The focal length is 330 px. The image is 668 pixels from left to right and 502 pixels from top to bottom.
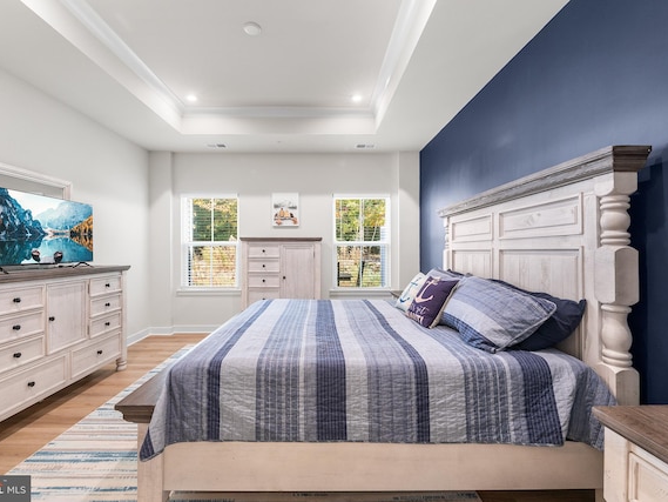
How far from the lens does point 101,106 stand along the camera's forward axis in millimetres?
3149

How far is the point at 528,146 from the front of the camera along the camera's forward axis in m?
2.25

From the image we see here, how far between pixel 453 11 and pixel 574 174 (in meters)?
1.17

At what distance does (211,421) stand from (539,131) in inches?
97.2

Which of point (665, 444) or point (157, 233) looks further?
point (157, 233)

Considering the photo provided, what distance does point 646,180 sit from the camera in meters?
1.46

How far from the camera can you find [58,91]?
2.84m

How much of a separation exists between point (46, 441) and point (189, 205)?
3372 millimetres

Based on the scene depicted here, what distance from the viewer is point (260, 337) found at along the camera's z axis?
173cm

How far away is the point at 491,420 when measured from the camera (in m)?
1.39

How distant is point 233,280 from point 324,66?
3.12 m

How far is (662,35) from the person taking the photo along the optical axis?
54.1 inches

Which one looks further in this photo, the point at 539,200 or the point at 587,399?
the point at 539,200

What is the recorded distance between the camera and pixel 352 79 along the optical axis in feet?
10.7

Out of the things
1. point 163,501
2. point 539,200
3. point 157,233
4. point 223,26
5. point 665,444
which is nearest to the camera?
point 665,444

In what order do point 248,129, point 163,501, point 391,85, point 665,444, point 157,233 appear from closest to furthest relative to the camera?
point 665,444 → point 163,501 → point 391,85 → point 248,129 → point 157,233

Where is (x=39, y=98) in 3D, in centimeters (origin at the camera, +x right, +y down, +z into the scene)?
(-259, -134, 281)

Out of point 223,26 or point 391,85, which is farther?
point 391,85

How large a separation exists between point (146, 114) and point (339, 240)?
2.84 m

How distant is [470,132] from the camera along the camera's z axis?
122 inches

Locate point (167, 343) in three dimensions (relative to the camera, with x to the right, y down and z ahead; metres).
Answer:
(-2.14, 1.19, 4.14)

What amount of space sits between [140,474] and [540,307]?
1922 mm

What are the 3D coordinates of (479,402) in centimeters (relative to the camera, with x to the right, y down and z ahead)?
(61, 63, 139)
